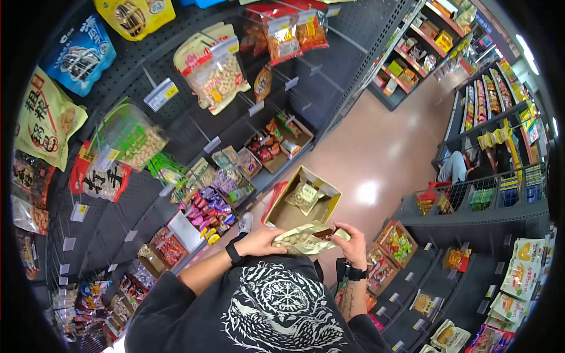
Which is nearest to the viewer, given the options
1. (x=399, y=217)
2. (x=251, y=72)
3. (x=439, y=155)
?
(x=251, y=72)

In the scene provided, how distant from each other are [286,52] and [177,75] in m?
0.364

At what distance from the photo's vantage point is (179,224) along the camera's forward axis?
1.189 metres

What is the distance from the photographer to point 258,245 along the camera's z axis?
1.415 feet

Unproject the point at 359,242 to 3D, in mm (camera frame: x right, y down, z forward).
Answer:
(186, 154, 416)

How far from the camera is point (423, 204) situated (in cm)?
133.2

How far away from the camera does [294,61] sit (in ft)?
2.990

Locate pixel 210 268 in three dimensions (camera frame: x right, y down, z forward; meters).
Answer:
(-0.183, 0.211, 0.372)

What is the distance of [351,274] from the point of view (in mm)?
426

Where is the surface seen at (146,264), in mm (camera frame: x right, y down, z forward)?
(-1189, 707, 1062)

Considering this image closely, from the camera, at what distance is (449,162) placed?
134.6 cm

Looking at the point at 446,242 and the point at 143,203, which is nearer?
the point at 143,203

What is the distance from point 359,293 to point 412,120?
6.893 ft

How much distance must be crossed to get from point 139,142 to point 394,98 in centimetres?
226.1

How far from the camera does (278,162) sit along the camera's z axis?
1339mm

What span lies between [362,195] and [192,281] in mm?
1620

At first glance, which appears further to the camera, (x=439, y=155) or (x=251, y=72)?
(x=439, y=155)

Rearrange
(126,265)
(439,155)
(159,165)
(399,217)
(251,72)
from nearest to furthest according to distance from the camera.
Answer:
1. (159,165)
2. (251,72)
3. (126,265)
4. (399,217)
5. (439,155)

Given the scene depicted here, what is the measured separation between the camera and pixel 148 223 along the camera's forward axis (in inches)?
33.87

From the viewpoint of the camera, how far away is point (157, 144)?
459 millimetres

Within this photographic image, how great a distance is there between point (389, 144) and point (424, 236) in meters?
1.167

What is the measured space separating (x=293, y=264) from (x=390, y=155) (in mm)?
1983
